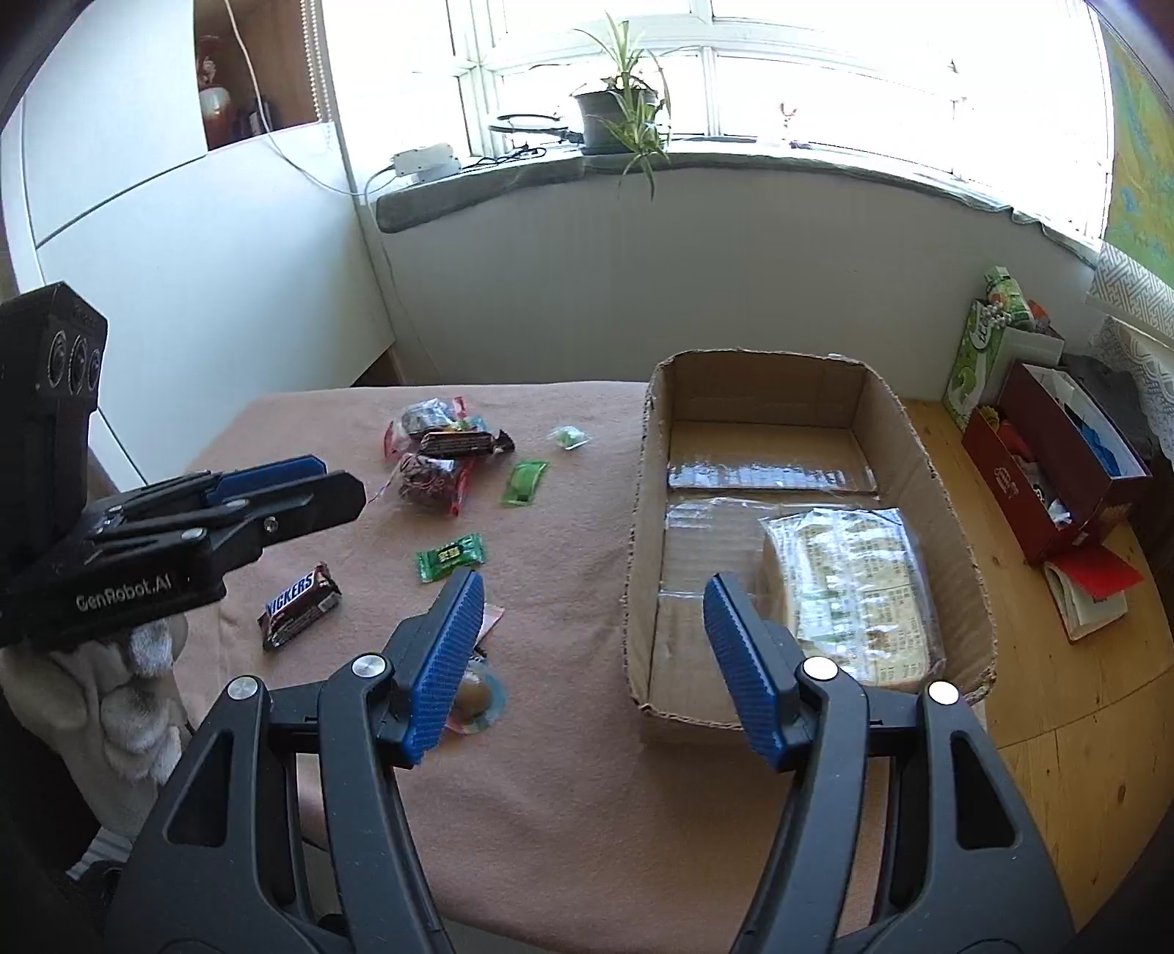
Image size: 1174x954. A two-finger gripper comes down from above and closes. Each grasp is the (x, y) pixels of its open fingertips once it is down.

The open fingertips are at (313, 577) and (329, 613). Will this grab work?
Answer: Yes

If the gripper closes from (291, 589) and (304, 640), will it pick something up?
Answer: Yes

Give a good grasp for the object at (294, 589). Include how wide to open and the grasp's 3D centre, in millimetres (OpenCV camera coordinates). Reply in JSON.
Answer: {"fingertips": [[294, 577], [313, 647]], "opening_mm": 71, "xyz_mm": [-198, 102, 256]}

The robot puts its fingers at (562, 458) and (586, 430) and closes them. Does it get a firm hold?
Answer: Yes

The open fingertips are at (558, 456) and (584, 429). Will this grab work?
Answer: Yes

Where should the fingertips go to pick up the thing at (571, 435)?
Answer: [[556, 458], [582, 427]]

